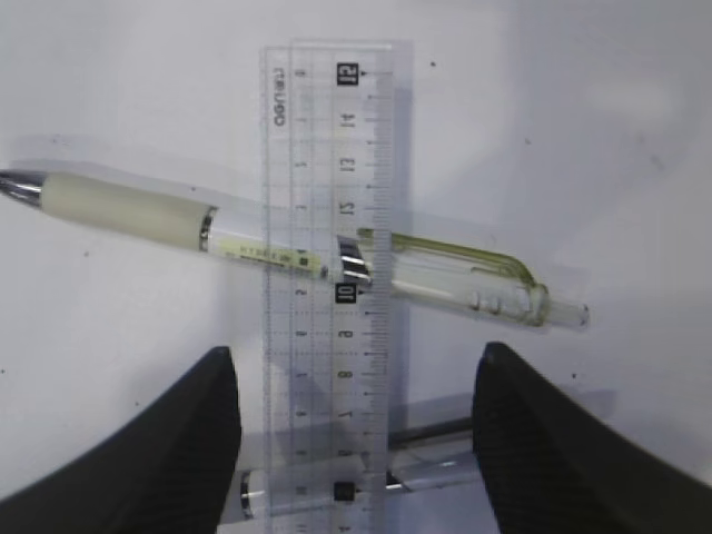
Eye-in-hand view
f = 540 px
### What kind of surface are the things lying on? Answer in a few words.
A plain whitish surface

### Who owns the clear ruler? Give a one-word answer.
Unknown

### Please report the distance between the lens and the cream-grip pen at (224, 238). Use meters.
0.131 m

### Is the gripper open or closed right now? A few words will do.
It is open

